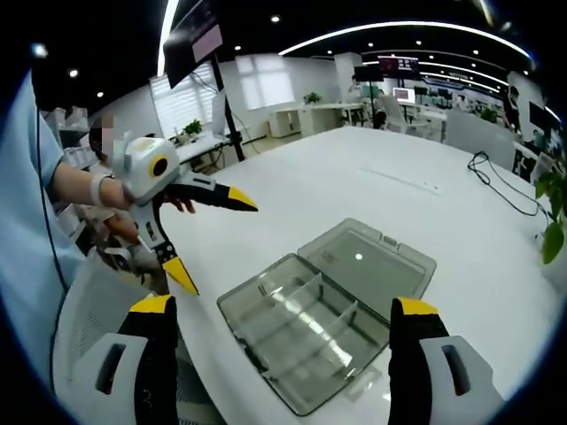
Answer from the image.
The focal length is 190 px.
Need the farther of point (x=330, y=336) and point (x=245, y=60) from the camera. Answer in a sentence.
Point (x=245, y=60) is more distant.
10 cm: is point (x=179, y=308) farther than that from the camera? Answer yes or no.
yes
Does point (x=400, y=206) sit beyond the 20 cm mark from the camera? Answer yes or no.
yes
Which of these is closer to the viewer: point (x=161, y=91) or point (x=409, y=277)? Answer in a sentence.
Point (x=409, y=277) is in front.
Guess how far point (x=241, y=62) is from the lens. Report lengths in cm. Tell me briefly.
About 358.3 cm from the camera.
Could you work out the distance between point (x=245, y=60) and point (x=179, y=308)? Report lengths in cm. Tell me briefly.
approx 549.3 cm
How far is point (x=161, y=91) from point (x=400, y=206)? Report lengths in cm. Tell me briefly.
Estimated: 518.0 cm.
